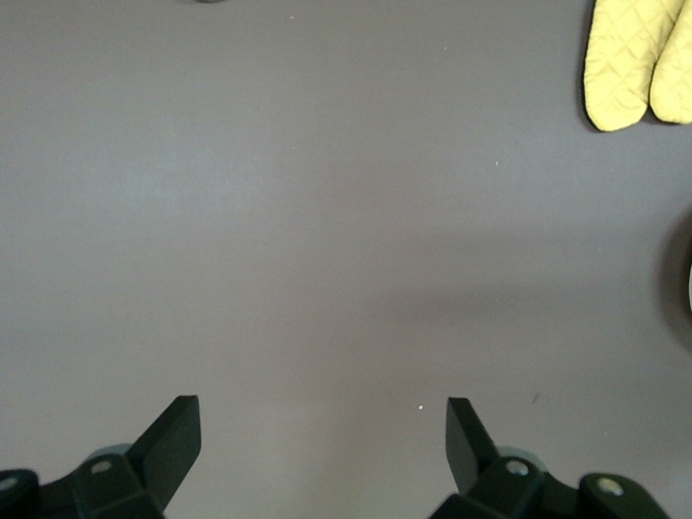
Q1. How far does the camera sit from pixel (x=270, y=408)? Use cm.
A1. approximately 66 centimetres

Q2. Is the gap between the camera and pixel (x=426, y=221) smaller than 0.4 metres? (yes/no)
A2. no

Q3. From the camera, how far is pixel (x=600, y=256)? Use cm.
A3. approximately 65 centimetres

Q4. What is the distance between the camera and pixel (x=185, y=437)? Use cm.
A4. approximately 14 centimetres

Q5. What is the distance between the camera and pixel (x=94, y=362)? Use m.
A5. approximately 0.63 metres

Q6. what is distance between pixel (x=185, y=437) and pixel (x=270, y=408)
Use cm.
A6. approximately 55 centimetres

